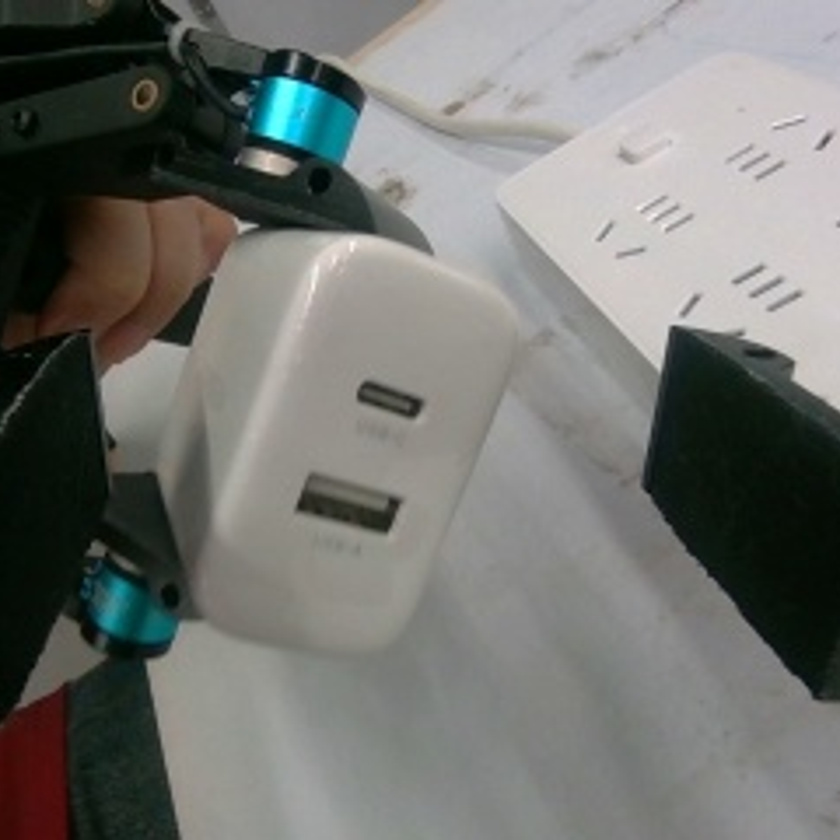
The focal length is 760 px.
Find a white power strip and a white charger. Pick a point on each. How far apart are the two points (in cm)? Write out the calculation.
White power strip: at (768, 211), depth ~ 18.5 cm
White charger: at (358, 341), depth ~ 9.6 cm
Difference across the image ~ 11.3 cm
Depth difference = 18.5 - 9.6 = 8.9 cm
Straight-line distance = sqrt(difference across the image**2 + depth difference**2) = sqrt(11.3**2 + 8.9**2) = 14.4 cm
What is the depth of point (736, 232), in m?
0.186
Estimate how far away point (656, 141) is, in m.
0.223
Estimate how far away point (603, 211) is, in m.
0.219
